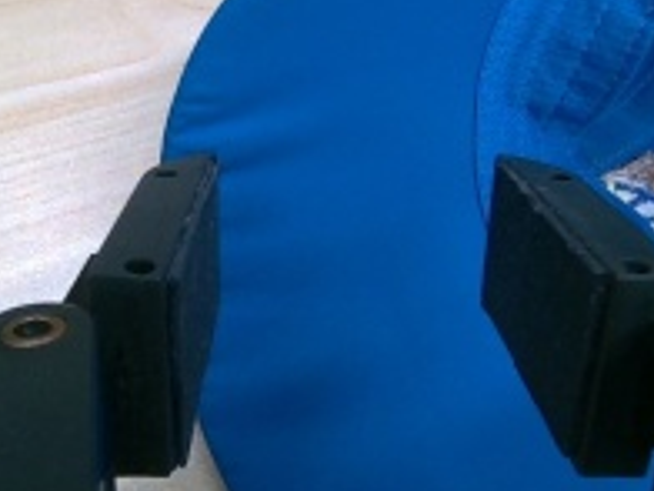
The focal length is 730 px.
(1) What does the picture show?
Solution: A black two-jaw gripper is positioned over a blue fabric item, apparently a hat with a wide brim, on a light wood-look surface.
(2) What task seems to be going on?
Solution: The gripper seems to be about to grasp a blue hat.
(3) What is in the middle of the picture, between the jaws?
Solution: Smooth blue fabric, likely a hat brim
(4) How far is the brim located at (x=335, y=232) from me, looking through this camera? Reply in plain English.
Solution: 15.0 cm or so.
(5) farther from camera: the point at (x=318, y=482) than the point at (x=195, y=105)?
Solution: no
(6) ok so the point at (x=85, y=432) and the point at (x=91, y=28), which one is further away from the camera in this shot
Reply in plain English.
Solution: The point at (x=91, y=28), it's more distant.
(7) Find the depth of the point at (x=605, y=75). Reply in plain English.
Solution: Looks like 16.5 cm.
